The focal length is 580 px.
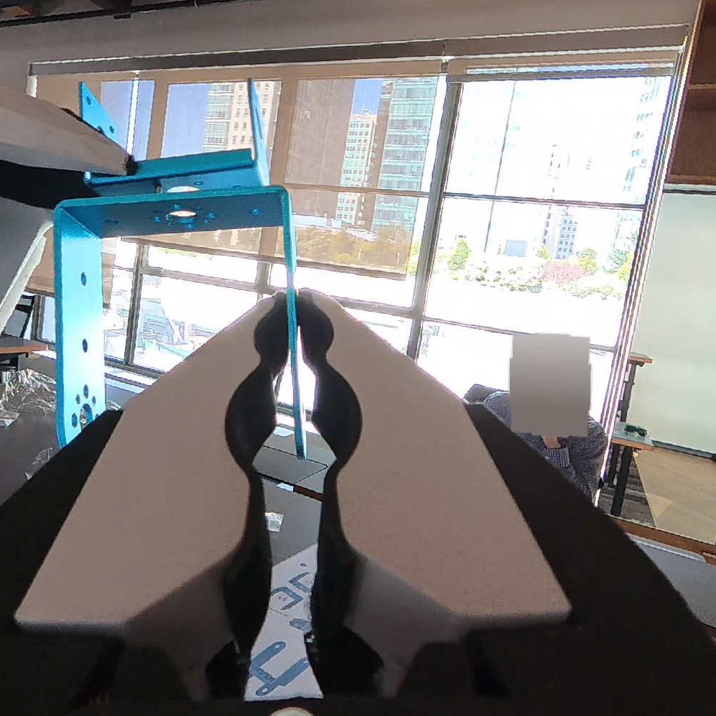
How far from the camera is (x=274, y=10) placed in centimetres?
375.5

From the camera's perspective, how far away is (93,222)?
13.9cm

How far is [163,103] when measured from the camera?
14.433 feet

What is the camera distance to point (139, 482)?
0.08 meters

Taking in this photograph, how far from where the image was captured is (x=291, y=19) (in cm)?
371.5

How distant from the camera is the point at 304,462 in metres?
0.74

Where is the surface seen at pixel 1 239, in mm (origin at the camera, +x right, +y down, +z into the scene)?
(-106, -35, 157)

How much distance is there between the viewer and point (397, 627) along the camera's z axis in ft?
0.23

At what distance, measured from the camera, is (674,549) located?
2677mm

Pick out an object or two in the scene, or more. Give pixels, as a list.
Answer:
- seated person (561, 452)
